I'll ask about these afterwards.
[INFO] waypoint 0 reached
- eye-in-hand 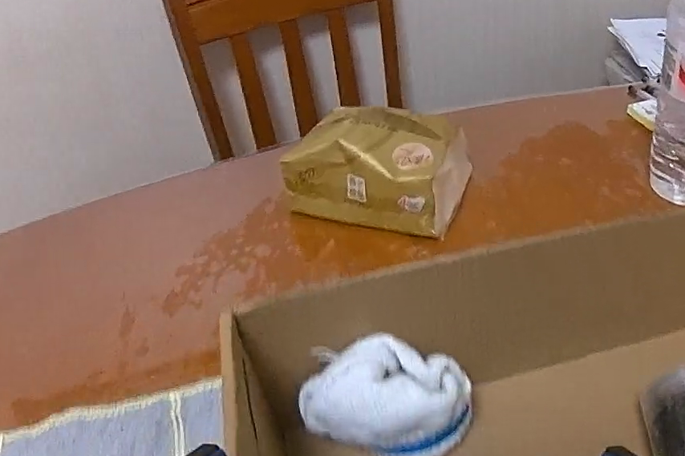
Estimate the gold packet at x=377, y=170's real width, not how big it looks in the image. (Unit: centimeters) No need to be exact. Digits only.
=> 10
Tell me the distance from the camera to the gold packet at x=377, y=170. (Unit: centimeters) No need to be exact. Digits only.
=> 43
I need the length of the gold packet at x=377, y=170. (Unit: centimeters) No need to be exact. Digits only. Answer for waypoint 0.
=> 15
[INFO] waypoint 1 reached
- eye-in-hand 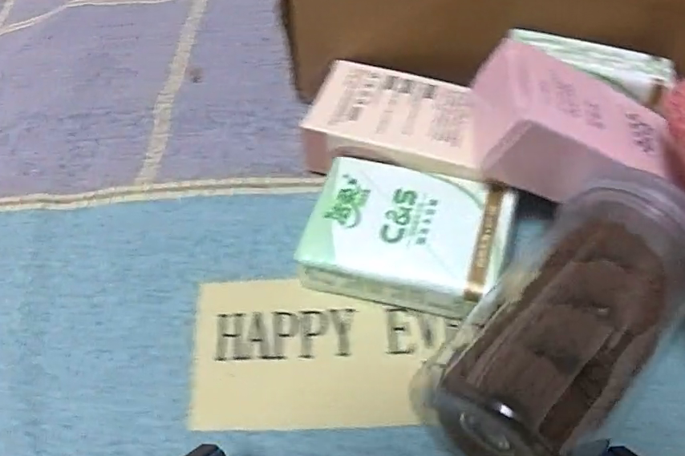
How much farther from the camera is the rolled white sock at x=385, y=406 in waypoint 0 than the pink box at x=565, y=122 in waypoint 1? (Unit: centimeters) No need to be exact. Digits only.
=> 11
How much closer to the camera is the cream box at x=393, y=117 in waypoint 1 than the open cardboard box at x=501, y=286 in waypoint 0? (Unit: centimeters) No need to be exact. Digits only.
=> 9
